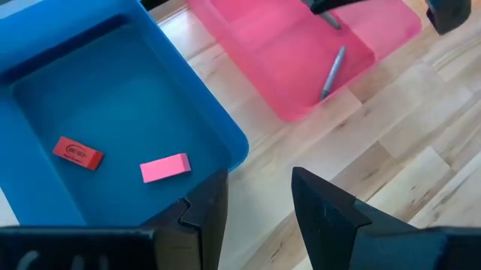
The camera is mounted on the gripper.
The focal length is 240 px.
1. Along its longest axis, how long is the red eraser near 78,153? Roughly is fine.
Estimated 2 in.
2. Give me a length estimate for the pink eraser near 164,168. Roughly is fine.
About 2 in, I think.
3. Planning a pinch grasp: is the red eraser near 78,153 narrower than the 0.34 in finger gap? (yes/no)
no
